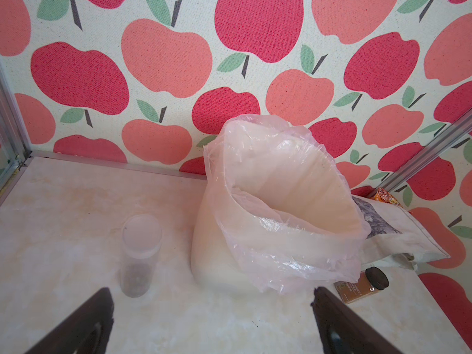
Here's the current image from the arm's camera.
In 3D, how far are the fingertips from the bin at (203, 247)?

262 mm

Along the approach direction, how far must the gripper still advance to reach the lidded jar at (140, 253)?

129 mm

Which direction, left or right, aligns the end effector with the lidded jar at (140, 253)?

left

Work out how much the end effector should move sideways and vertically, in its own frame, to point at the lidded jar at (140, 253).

left: 92 mm, then down: 107 mm

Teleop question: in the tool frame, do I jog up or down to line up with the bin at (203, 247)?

down

